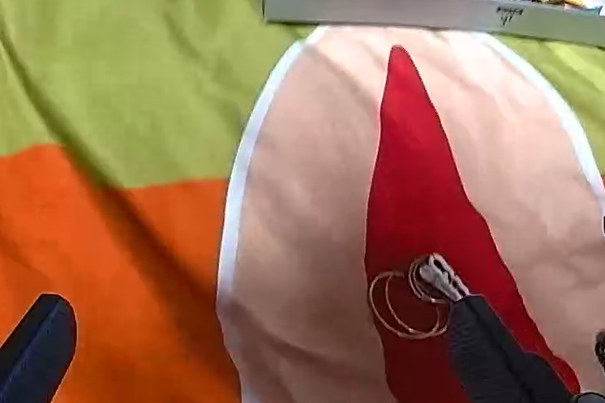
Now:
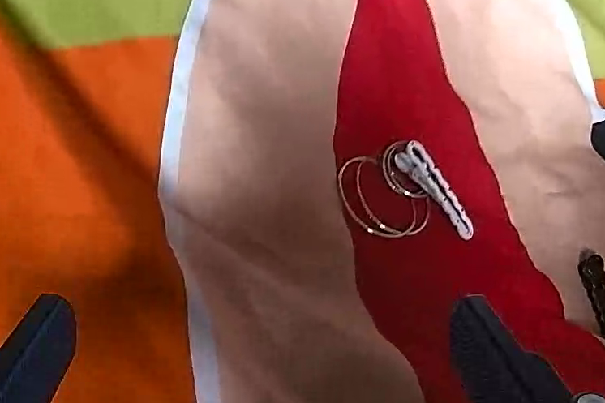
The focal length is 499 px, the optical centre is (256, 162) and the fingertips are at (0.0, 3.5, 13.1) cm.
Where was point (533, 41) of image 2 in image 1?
[542, 150]
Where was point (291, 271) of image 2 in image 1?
[330, 370]
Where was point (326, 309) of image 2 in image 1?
[360, 400]
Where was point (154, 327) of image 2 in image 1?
out of view
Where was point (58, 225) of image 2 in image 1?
[132, 331]
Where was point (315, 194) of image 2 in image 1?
[349, 305]
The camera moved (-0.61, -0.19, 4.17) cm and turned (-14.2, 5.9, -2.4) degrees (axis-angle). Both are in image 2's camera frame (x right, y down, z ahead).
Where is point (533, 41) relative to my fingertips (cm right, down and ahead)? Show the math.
In image 1: (542, 150)
Lens distortion: noticeable, but triangulation still works here
Without the rotation = (542, 150) rotated by (14.2, -5.9, 2.4) degrees = (488, 38)
Disparity in x = 488 - 533 = -45 px
Pixels from centre = 488 - 256 = 232 px
Depth = (focal length * move right - pixels from centre * move ahead) / disparity = (499 * (-0.61) - 232 * 4.17) / (-45) = (-304.39 - 967.44) / (-45) = -1271.83 / (-45) = 28.3 cm
Right of the camera ~ 18.1 cm
Down from the camera ~ -7.9 cm
From the fingertips = (right, down, depth) - fingertips = (18.1, -7.9, 28.3) - (0.0, 3.5, 13.1) = (18.1, -11.4, 15.2) cm
Between the fingers? no
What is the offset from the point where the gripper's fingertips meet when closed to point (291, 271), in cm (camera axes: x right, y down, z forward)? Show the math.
In image 1: (330, 370)
Lens distortion: too large to triangulate
Depth ~ 20.1 cm
Right of the camera = (x - centre x) * depth / focal length = (291 - 256) * 20.1 / 499 = 1.4 cm
Down from the camera = (y - centre y) * depth / focal length = (271 - 162) * 20.1 / 499 = 4.4 cm
From the fingertips = (right, down, depth) - fingertips = (1.4, 4.4, 20.1) - (0.0, 3.5, 13.1) = (1.4, 0.9, 7.0) cm
Between the fingers? no
